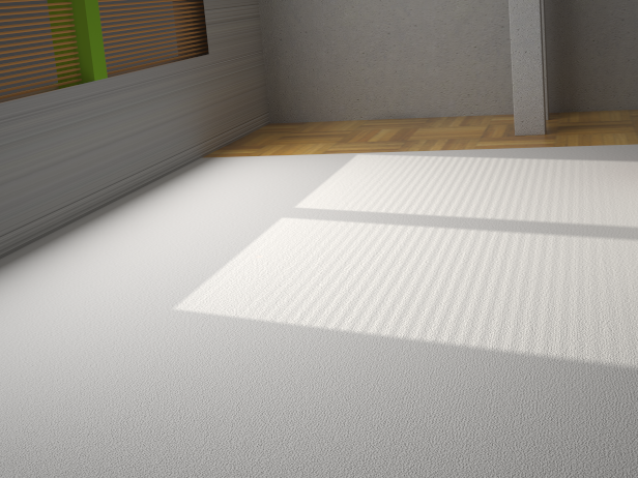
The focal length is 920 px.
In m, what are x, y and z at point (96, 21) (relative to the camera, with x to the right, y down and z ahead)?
(-1.18, -1.16, 4.87)

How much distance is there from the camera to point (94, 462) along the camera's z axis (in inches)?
90.3

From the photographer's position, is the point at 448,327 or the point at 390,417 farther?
the point at 448,327

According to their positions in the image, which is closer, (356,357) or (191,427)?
(191,427)

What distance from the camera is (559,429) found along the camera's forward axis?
7.20ft

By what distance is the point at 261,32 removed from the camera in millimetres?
7242

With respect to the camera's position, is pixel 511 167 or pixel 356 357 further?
pixel 511 167

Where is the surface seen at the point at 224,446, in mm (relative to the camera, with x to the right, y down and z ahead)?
(-225, 496, 2299)

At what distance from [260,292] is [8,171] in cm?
150

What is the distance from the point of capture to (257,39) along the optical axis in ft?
23.5

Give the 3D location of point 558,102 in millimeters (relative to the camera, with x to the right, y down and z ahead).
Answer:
(1813, -1024, 6756)

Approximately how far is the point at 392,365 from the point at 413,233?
1.36 meters

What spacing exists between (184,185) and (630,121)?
307 cm

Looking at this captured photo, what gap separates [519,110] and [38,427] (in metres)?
4.19

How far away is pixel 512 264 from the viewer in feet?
11.2

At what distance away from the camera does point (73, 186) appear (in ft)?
15.4

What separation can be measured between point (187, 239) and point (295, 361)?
1567mm

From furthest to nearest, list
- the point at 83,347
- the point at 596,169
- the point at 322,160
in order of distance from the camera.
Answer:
1. the point at 322,160
2. the point at 596,169
3. the point at 83,347

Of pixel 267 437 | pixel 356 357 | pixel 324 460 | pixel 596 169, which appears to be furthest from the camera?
pixel 596 169

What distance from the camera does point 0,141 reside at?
4128mm

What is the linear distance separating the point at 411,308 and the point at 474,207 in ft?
4.35

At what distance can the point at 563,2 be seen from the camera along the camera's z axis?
6533 mm

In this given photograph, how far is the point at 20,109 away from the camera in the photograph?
4.26 metres
